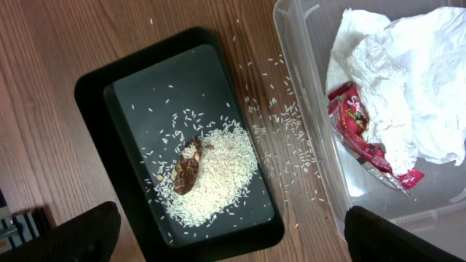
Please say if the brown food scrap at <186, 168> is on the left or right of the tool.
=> left
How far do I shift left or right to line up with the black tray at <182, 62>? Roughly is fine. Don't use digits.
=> left: six centimetres
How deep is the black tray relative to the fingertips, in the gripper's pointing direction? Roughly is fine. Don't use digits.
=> twenty-three centimetres
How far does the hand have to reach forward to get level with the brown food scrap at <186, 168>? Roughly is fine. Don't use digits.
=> seventeen centimetres
